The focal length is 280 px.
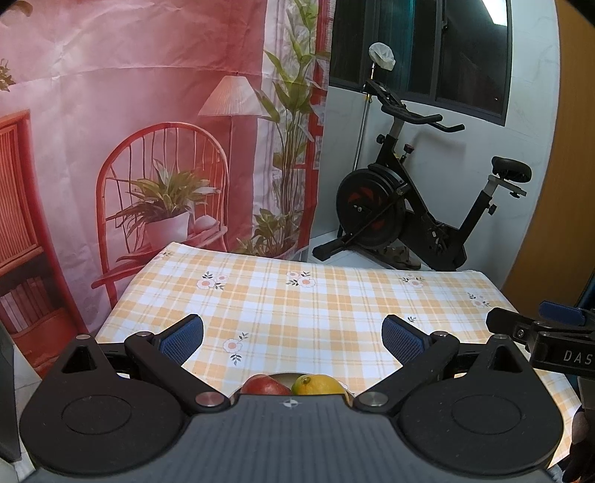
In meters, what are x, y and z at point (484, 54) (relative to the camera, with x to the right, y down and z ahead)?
(1.122, -1.146, 0.996)

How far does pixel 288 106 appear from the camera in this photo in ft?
2.87

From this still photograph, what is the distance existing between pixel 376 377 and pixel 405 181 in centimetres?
119.8

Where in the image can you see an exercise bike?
(416, 208)

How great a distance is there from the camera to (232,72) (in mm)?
641

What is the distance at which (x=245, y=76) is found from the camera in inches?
26.80

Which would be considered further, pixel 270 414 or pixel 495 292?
pixel 495 292

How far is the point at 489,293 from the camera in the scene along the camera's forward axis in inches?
23.33

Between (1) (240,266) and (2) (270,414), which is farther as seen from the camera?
(1) (240,266)

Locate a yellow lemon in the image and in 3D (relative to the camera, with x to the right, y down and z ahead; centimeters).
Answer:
[317,385], at (2.8, 14.3, 27.3)

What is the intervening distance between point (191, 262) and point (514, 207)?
1502mm

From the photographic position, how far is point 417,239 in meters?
1.37

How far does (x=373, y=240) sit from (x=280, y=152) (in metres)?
0.87

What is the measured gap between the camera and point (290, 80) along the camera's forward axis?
81.9 cm

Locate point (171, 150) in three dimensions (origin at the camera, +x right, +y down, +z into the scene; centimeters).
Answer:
(-29.7, -25.1, 61.1)

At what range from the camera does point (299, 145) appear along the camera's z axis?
39.42 inches

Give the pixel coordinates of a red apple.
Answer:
[264,385]

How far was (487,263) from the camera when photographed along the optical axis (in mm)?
1290

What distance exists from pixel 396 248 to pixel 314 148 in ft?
2.89

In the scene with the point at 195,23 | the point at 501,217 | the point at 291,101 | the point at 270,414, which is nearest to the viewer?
the point at 270,414

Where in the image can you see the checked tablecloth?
[298,308]
